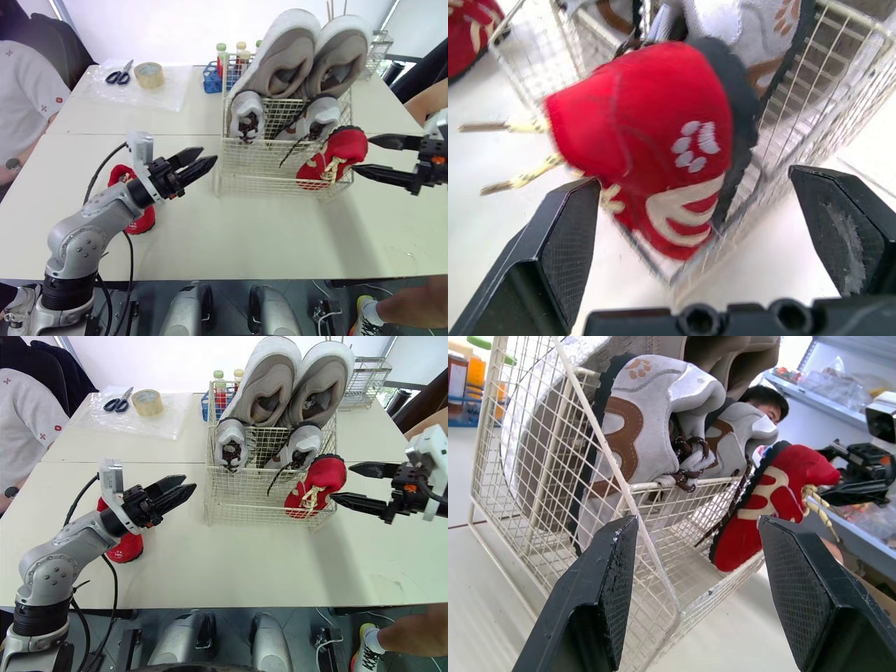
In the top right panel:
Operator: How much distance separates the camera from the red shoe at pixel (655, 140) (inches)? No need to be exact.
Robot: 4 inches
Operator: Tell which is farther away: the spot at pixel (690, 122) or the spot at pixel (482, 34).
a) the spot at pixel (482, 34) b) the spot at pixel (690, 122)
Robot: a
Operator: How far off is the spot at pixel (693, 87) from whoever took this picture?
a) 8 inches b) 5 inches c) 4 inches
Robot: c
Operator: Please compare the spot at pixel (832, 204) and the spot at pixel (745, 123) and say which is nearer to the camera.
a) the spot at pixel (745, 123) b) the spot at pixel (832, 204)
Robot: b
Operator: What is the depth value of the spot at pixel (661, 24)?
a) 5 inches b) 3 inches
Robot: a
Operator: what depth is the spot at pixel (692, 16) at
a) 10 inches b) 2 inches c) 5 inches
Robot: c
